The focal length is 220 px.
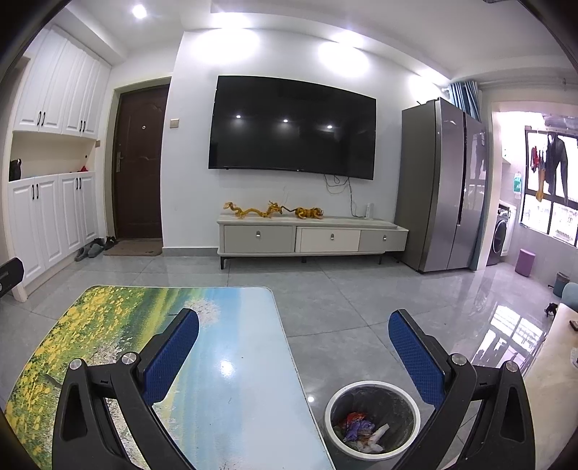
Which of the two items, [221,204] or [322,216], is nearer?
[221,204]

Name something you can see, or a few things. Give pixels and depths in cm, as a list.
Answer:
- bin (410, 400): 42.1 cm
- trash (363, 432): 45.9 cm
- tabletop (238, 380): 30.0 cm

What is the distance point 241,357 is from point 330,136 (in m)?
1.979

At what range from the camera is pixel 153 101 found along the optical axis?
1.892 meters

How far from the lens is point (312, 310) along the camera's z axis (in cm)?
131.6

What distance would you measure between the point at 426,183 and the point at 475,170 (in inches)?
28.66

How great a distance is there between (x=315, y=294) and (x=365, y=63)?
2.413 metres

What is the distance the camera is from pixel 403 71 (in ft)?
5.944

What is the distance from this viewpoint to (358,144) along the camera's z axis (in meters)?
1.926

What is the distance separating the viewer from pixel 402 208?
2193 millimetres

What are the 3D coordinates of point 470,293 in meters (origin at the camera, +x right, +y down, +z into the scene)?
(1.609, 0.429, 1.522)

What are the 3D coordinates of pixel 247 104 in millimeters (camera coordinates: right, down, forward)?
(-399, -1223, 1614)

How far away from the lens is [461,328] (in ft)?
3.561

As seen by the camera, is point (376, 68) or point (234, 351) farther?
point (376, 68)

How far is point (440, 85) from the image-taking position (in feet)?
6.285

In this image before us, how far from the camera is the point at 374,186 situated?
2.172 m

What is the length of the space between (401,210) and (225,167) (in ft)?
6.031

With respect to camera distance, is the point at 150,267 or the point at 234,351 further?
the point at 150,267
